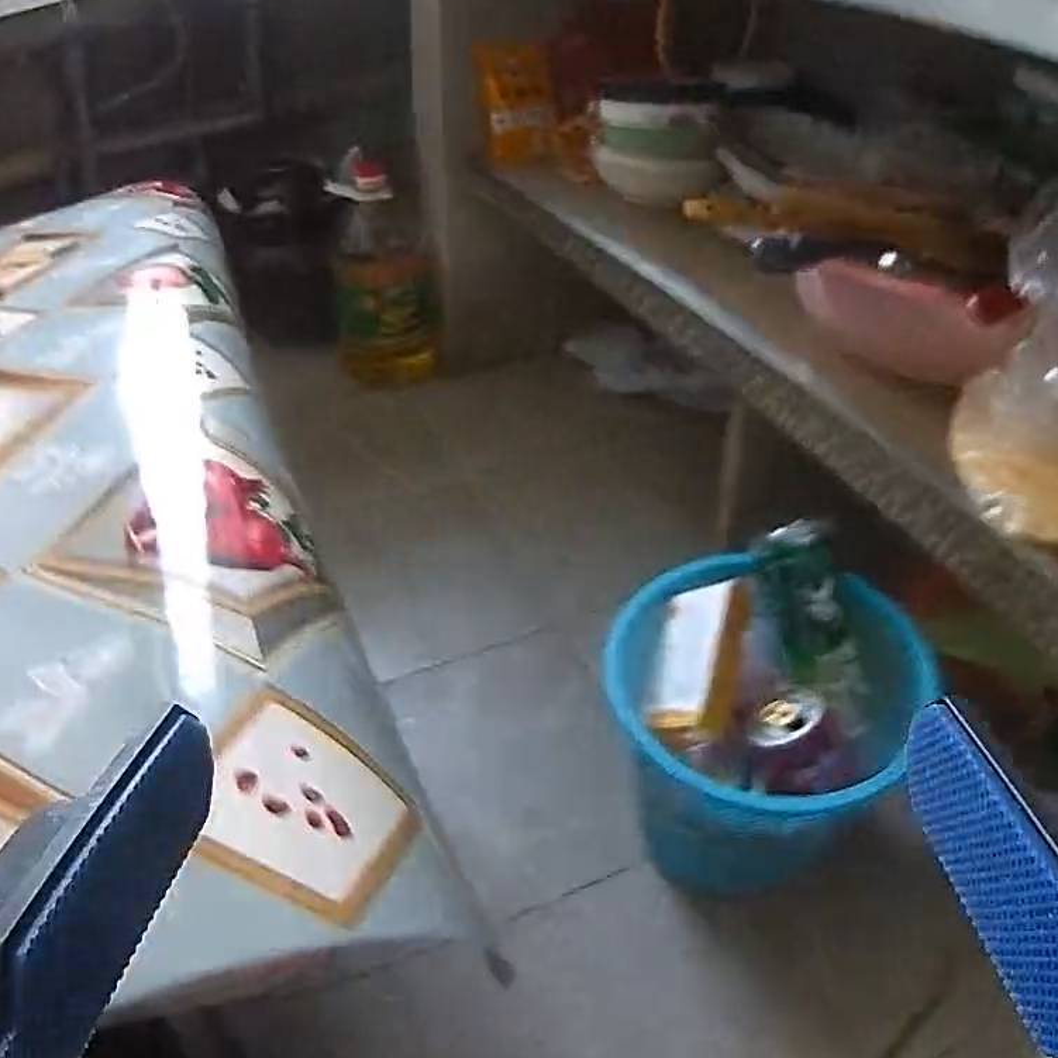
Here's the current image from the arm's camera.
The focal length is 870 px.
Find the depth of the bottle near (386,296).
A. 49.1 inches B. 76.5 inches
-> A
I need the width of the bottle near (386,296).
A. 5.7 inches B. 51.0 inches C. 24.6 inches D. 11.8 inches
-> A
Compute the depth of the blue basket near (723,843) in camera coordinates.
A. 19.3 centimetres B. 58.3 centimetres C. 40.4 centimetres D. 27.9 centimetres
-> B
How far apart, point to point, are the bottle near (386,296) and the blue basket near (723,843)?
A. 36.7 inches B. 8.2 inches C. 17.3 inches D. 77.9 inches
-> A
